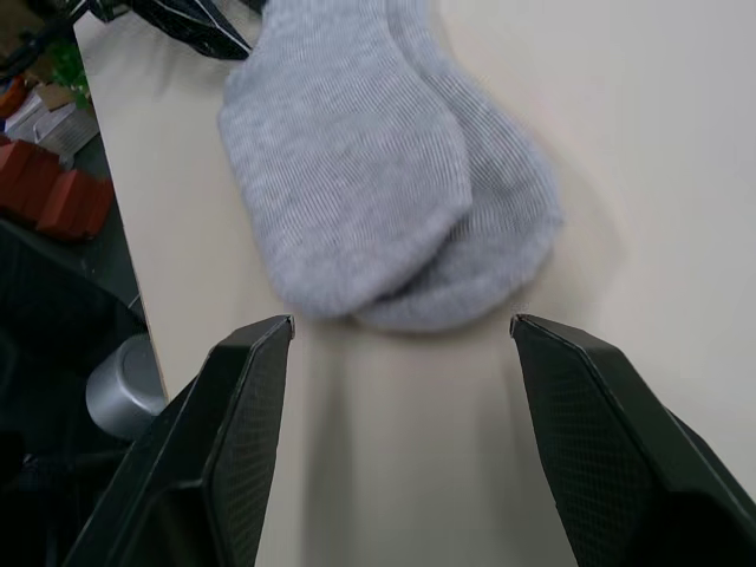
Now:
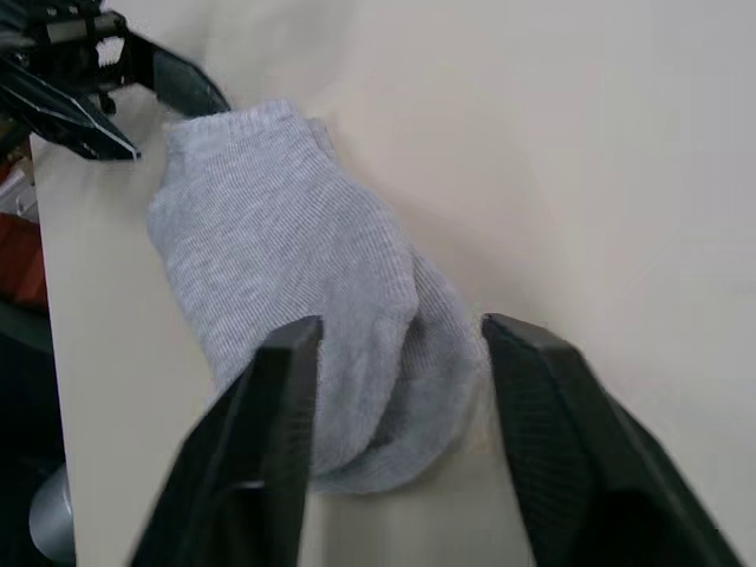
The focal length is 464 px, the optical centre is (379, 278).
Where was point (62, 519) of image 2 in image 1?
[116, 398]
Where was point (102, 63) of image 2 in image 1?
out of view
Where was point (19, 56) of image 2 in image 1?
out of view
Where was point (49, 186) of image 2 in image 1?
[94, 78]
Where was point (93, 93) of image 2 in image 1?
out of view
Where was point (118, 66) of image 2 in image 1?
out of view
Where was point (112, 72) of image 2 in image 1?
out of view
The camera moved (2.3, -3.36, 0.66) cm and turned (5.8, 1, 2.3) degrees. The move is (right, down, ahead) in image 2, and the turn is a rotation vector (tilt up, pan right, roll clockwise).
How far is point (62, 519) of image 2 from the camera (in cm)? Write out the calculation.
Match in image 1: (116, 398)
Lens distortion: too large to triangulate
Depth by eye ≈ 28.5 cm
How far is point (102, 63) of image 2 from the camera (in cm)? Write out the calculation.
Match in image 1: out of view, so can't triangulate
Depth by eye ≈ 24.2 cm
